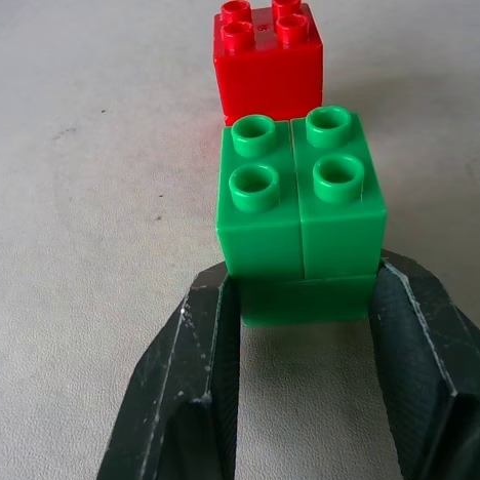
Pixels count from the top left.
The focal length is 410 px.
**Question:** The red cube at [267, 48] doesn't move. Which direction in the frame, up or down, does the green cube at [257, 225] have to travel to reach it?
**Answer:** up

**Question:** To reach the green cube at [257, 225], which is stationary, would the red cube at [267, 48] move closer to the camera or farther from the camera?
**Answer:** closer

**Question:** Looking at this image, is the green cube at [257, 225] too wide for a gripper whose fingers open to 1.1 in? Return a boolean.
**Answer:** false

